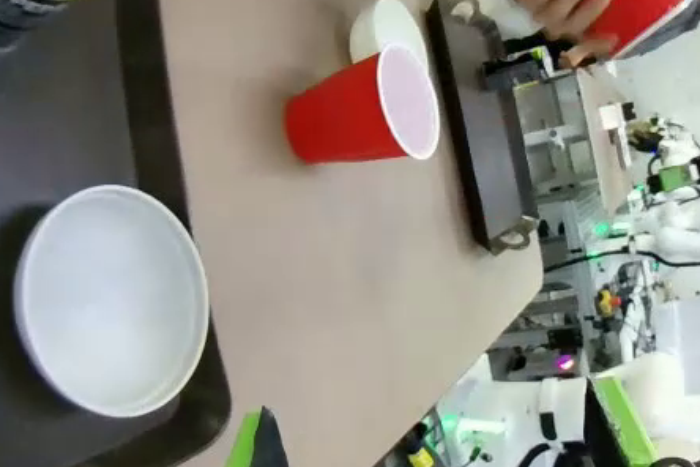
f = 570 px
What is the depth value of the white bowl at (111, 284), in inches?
11.8
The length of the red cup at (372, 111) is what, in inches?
5.1
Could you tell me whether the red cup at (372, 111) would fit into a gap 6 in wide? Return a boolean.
true
